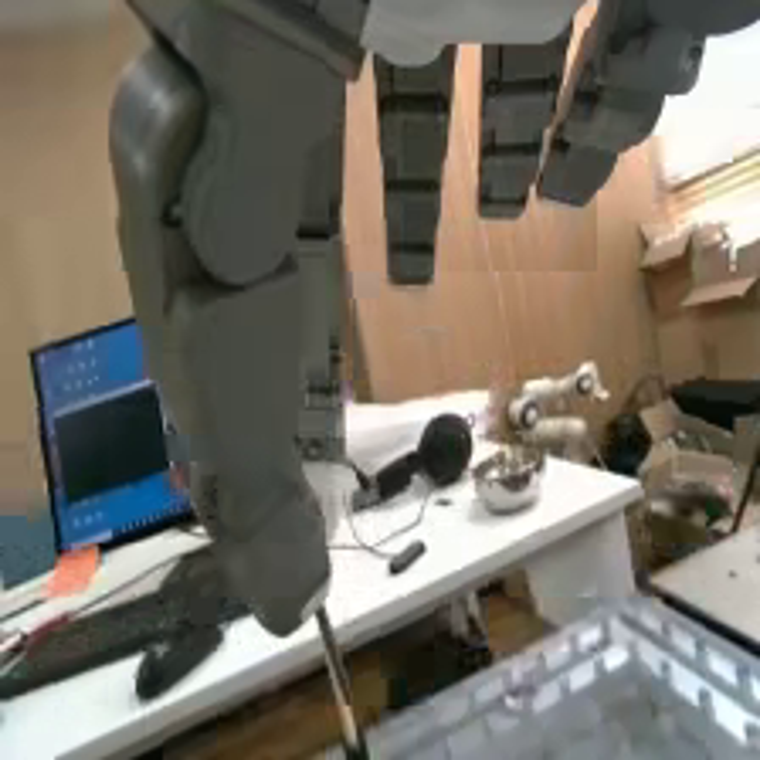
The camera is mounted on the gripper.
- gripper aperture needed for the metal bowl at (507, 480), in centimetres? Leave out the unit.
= 10.6
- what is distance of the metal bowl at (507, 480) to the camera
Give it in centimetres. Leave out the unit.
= 70.4
